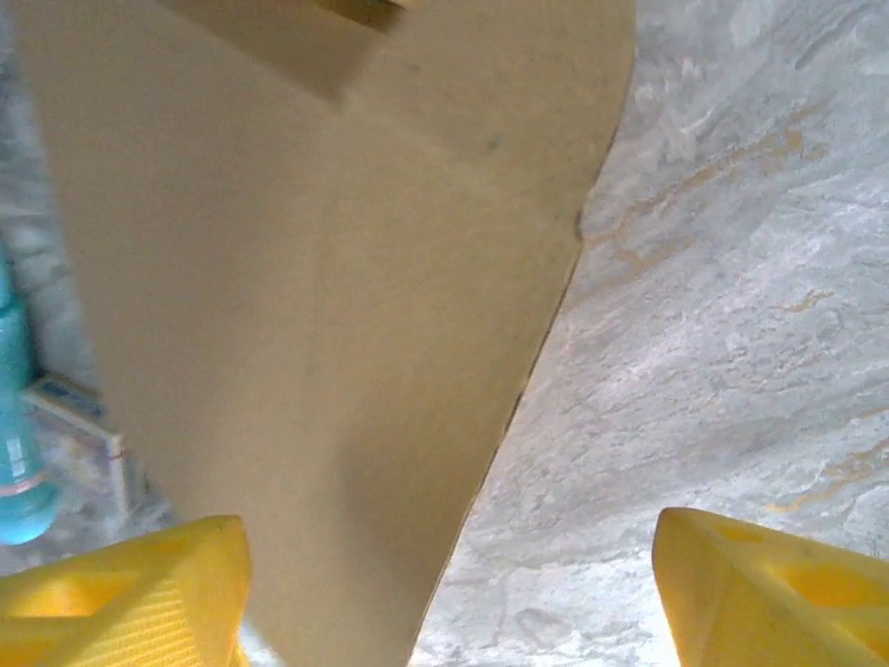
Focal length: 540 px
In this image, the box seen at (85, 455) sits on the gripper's left.
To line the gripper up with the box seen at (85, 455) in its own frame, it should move 8.2 in left and 4.9 in down.
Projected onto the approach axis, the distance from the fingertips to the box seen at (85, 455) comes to 7.2 in.
